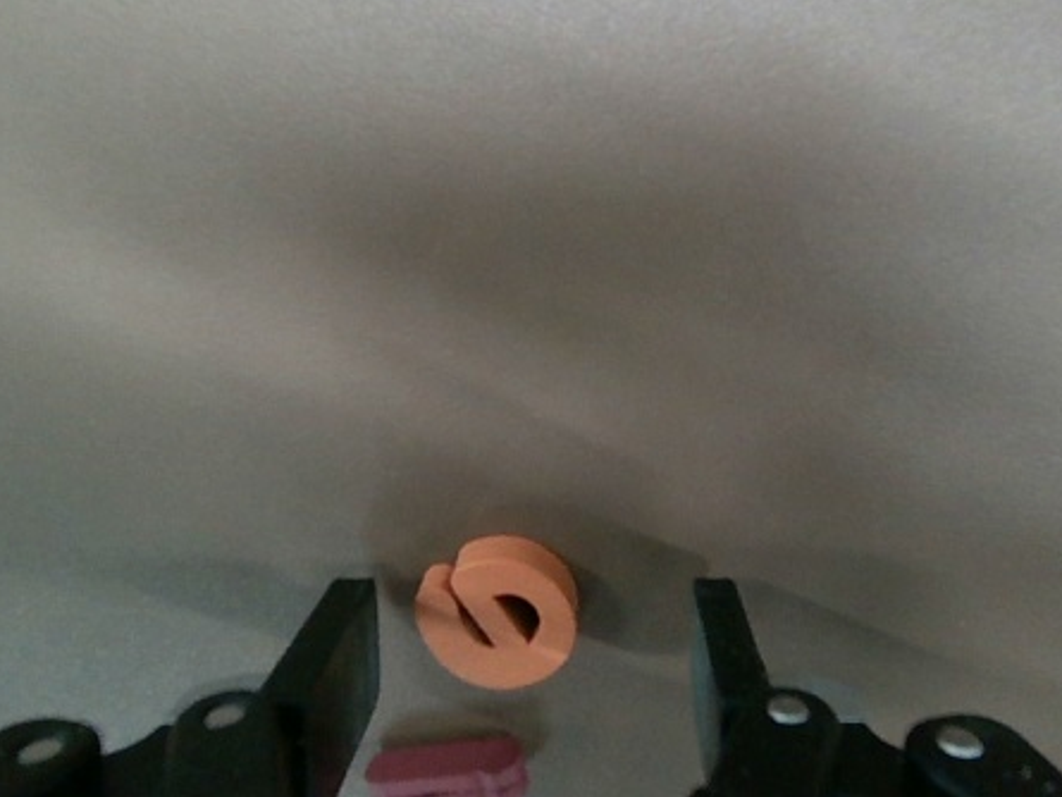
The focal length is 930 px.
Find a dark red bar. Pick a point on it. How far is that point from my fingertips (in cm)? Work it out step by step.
Where the fingertips would meet: at (531, 625), depth ≈ 16.4 cm
Dark red bar: at (447, 774), depth ≈ 16.3 cm
Forward = object depth − fingertip depth = 16.3 − 16.4 = -0.1 cm
Right of the fingertips ≈ -1.5 cm
Down from the fingertips ≈ 2.6 cm
Straight-line distance = √(forward² + right² + down²) = √((-0.1)² + (-1.5)² + 2.6²) = 3.0 cm
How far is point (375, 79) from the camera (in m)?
0.133
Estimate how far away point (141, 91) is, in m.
0.134
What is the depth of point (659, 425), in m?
0.147
